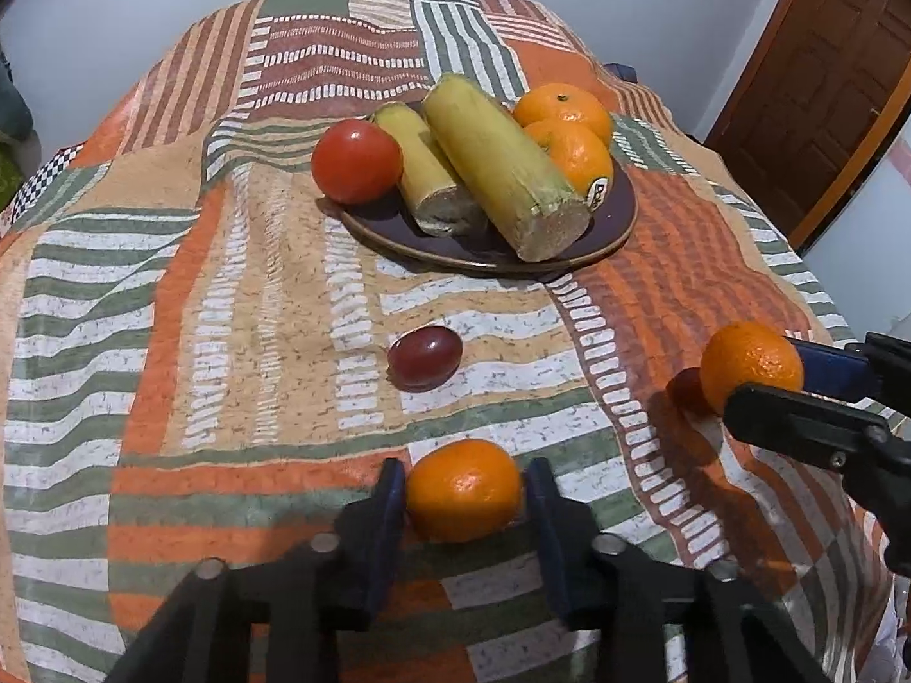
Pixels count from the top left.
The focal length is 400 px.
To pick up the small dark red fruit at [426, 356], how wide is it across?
1.0 inches
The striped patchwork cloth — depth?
5.2 inches
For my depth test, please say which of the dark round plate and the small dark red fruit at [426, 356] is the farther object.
The dark round plate
